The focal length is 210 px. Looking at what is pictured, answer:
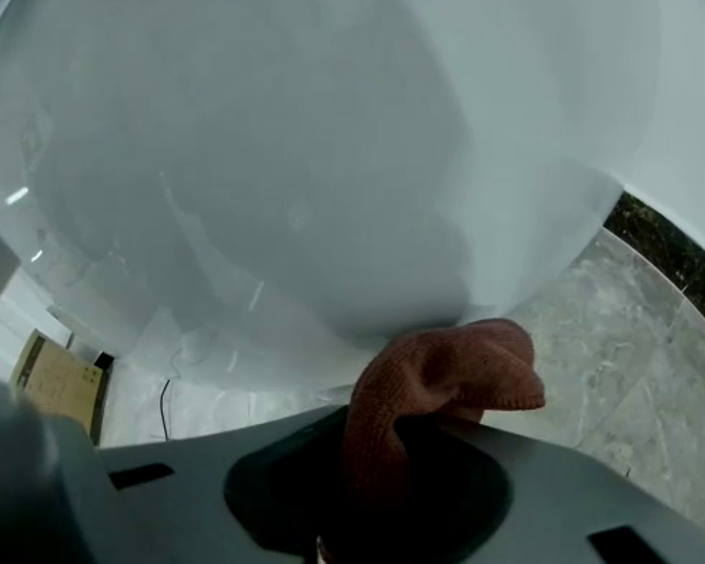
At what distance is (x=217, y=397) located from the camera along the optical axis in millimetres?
412

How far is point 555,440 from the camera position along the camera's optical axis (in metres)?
0.15

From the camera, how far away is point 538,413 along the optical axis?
179mm

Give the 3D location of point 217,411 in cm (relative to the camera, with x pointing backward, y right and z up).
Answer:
(-38.7, -30.0, -27.3)

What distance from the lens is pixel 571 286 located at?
24.5 centimetres

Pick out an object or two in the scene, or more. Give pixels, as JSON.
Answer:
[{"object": "curved bowl", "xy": [294, 152]}, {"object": "red cloth", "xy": [434, 380]}]

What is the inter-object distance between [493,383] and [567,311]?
0.30 meters

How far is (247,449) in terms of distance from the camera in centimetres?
5.4

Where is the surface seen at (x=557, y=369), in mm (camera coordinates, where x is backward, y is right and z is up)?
(-196, 268, -111)

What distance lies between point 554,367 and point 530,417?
0.08 m

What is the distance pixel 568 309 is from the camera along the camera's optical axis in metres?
0.23

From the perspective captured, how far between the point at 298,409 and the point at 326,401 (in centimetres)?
5.3

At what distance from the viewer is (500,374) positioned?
0.08 meters

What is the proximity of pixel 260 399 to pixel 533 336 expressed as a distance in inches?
18.69

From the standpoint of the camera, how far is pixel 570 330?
0.21m
